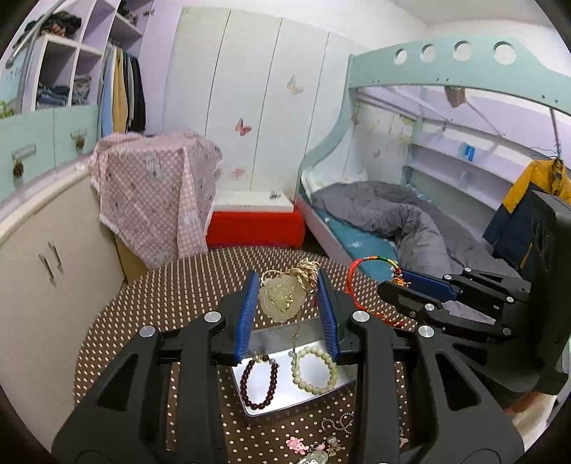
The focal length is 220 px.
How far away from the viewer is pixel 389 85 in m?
1.047

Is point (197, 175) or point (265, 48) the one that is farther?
point (265, 48)

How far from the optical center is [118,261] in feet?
3.081

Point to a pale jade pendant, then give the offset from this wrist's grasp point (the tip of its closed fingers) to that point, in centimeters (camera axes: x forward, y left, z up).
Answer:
[282,298], offset (-1.0, 0.2, -0.9)

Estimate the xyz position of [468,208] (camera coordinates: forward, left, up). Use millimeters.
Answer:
(1288, -1410, 95)

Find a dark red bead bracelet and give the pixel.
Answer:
[259, 384]

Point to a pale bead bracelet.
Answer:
[314,369]

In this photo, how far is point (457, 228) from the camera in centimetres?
107.3

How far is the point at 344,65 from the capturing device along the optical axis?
4.641ft

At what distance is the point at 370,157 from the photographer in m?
1.847

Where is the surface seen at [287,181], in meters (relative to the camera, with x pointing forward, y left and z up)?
(1.763, -0.005, 0.317)

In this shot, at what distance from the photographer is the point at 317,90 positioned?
1.477 metres

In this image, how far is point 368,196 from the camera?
4.798 feet

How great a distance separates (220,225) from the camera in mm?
1392

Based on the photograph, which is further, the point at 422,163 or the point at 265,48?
the point at 422,163

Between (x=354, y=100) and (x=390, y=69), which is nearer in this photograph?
(x=390, y=69)

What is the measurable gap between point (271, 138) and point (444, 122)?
1592mm

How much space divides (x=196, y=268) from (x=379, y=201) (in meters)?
1.287

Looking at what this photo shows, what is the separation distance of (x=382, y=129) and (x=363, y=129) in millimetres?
213

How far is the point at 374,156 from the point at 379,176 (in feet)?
0.689
